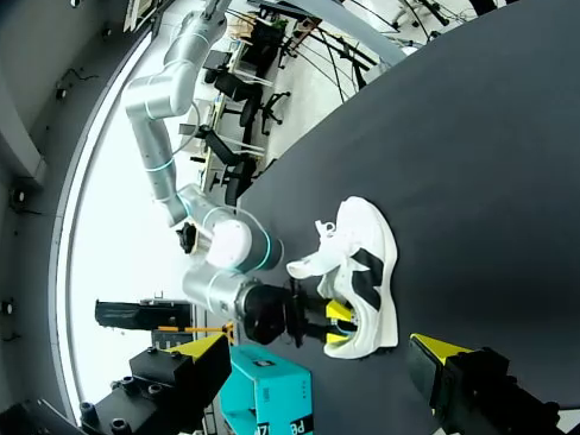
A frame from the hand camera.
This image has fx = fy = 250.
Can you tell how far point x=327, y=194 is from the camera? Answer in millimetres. Roughly 613 mm from the viewpoint.
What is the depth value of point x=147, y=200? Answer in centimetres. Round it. Estimated at 301 cm.
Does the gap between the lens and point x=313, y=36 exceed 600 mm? Yes
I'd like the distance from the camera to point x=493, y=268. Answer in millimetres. Its depth is about 247 mm.
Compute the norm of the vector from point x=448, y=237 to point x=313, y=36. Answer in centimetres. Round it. roughly 132 cm
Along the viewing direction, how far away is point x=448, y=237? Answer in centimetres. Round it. Looks like 32 cm.
